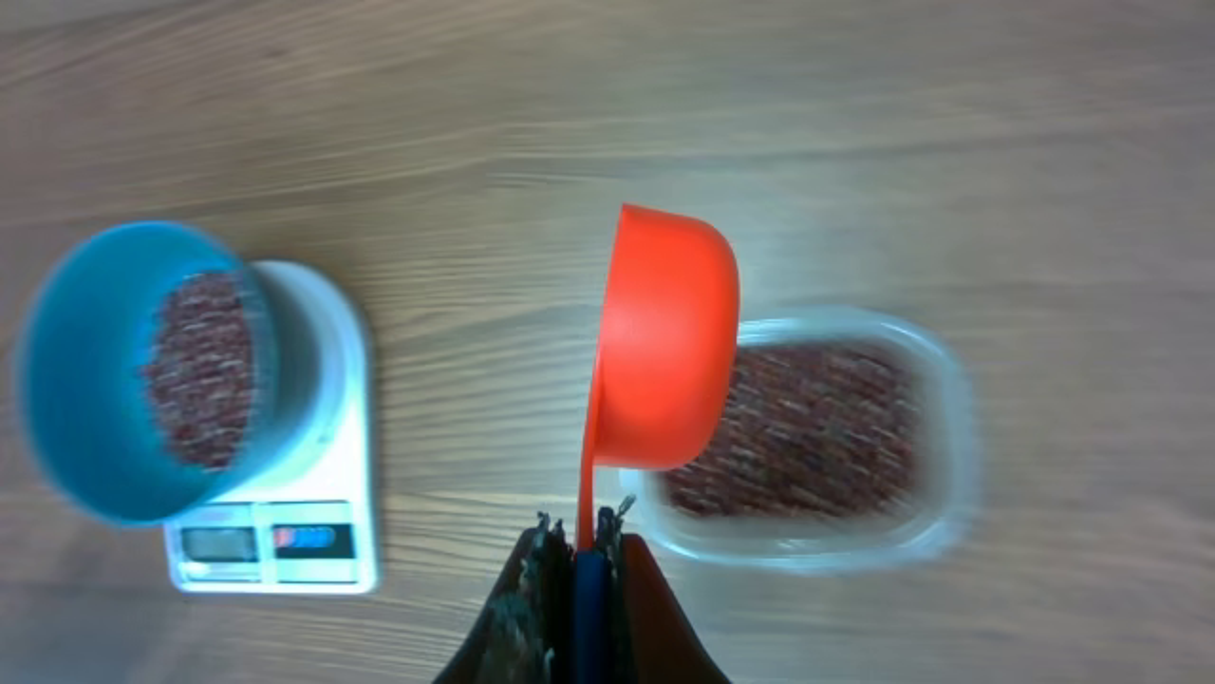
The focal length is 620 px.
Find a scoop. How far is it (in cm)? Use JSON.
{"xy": [669, 323], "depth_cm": 11.4}
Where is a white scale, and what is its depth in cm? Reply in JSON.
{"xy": [280, 540], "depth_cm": 40.4}
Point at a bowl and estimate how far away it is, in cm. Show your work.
Position in the image: (86, 342)
Edges: (146, 223), (146, 523)
Span in pixels = 523 − 223 = 300 px
Real span ≈ 16.7 cm
Distance = focal length × real span ÷ span in pixels = 620 × 16.7 ÷ 300 = 34.5 cm
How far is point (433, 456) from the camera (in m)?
0.405
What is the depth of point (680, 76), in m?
0.388
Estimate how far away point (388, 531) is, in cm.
40.8
